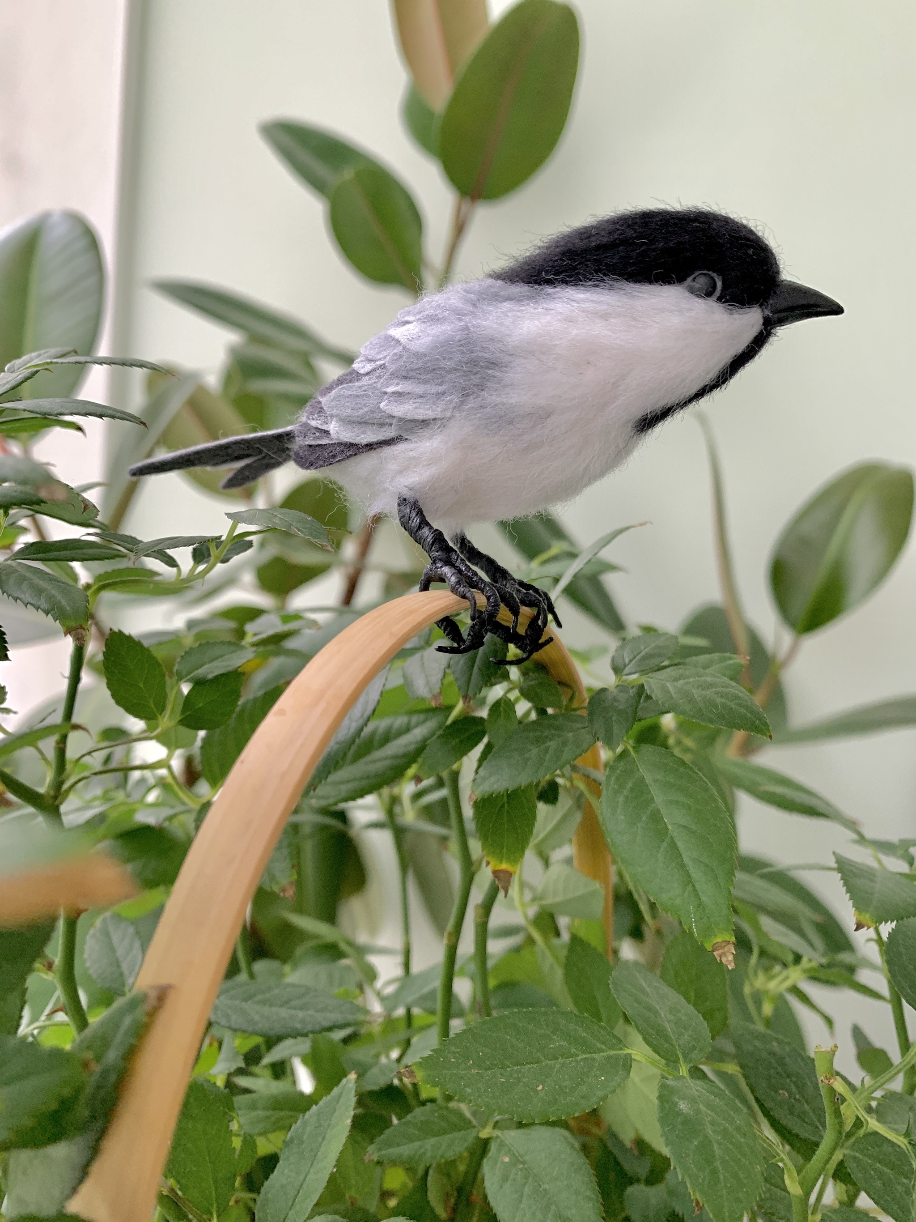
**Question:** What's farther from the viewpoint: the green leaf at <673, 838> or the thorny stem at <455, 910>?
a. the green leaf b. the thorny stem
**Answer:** b

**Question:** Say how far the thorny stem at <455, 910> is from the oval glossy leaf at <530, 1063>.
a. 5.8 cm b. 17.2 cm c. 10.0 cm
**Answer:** a

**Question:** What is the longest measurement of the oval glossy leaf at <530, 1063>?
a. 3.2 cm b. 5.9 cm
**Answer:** a

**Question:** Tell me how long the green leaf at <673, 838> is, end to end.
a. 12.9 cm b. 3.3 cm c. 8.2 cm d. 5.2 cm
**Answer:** b

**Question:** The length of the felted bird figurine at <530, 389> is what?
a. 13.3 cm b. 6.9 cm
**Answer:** a

